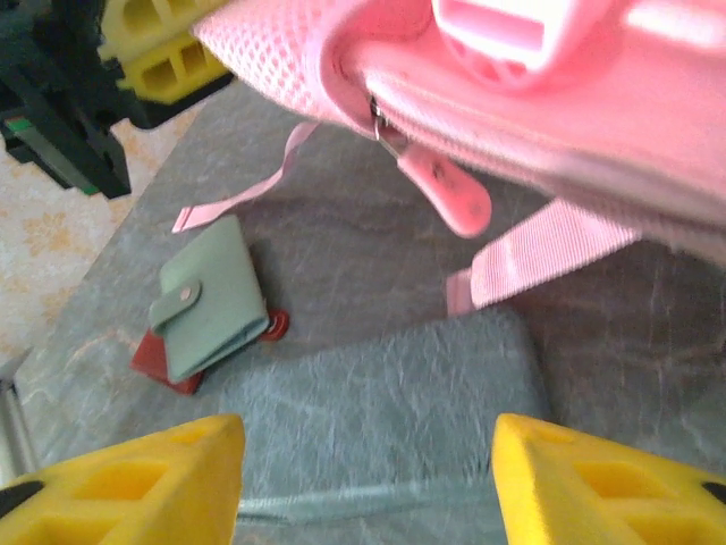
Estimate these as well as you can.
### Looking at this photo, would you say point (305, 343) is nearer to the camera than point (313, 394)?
no

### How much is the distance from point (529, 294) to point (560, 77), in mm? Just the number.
135

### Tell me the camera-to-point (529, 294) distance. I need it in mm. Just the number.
203

